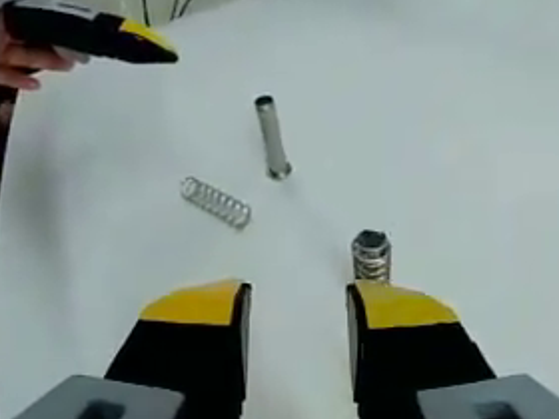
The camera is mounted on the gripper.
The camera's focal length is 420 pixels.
**Question:** What is the depth value of the sprung pin seen at (370,252)? No need to be exact.
**Answer:** 17 centimeters

**Question:** How far away from the viewer does the surface at (98,92) sit? No need to be exact.
**Answer:** 44 centimeters

**Question:** Could you estimate how far the surface at (428,244) is from the camera? No need to be exact.
**Answer:** 23 centimeters

